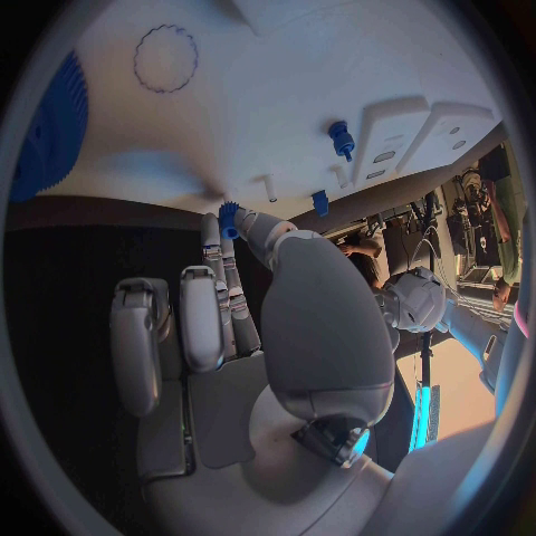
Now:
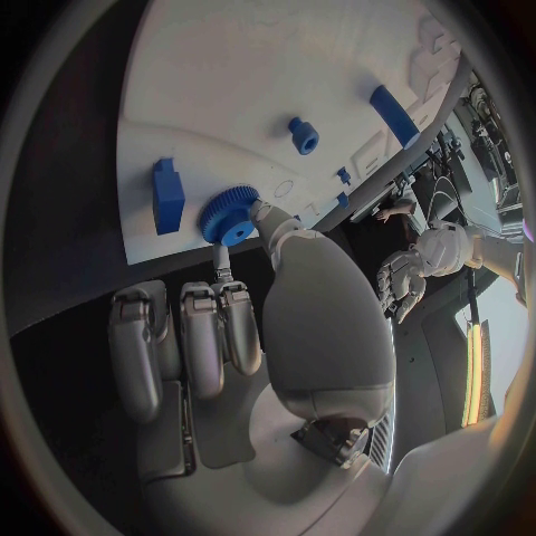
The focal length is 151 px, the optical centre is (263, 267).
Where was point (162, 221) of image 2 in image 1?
moved
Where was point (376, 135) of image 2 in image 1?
[417, 101]
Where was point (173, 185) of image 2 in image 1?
moved
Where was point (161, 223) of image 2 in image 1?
moved
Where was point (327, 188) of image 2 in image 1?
[302, 158]
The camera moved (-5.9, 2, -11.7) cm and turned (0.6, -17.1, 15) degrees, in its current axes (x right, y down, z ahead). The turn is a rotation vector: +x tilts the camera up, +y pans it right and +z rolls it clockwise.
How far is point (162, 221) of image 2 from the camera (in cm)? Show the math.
In image 1: it moved, so can't triangulate
Depth by eye: about 6.4 cm
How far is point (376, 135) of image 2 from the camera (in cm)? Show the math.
In image 1: (417, 101)
Lens distortion: too large to triangulate
Depth by eye: about 13.3 cm
